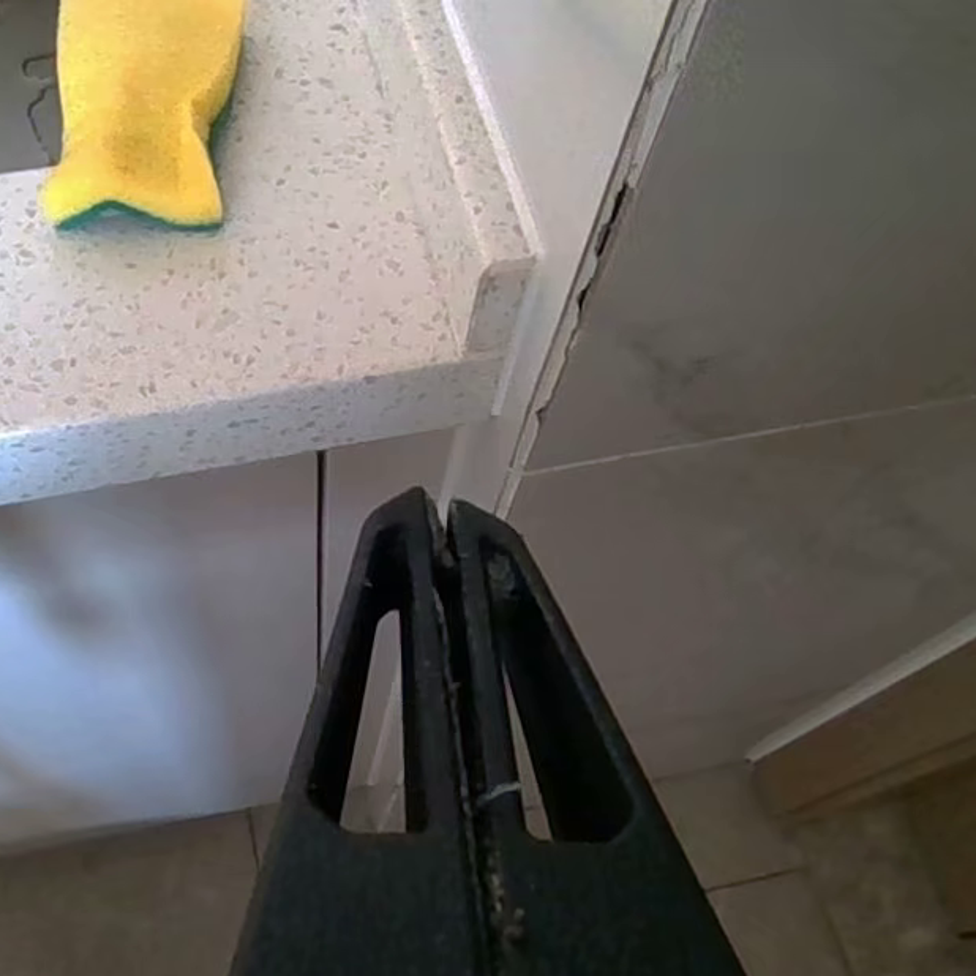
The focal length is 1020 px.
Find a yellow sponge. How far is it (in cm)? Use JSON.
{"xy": [146, 49], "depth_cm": 31.3}
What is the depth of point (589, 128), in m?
0.220
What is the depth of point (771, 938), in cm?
113.1
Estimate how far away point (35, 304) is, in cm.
30.4
